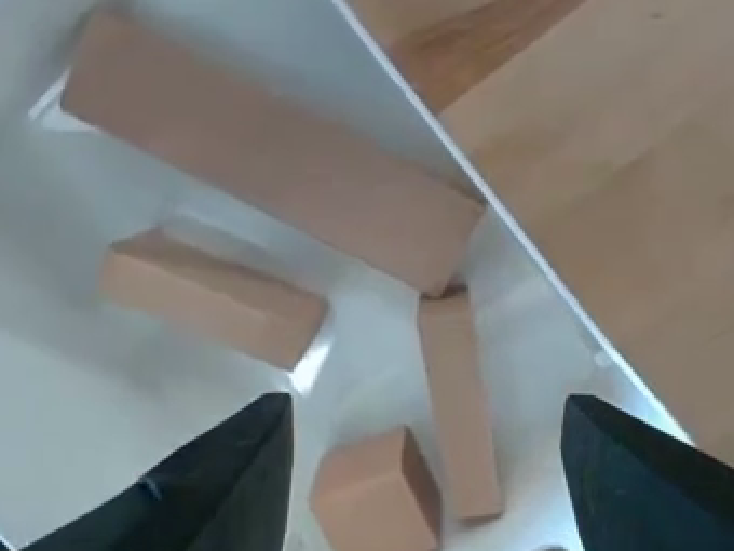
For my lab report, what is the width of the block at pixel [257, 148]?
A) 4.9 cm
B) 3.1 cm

B

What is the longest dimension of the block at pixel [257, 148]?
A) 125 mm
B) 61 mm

A

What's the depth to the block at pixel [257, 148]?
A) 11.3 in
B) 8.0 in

B

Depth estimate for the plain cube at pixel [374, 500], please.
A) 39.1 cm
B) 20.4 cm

B

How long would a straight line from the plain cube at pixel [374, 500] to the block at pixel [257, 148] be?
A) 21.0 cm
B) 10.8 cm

B

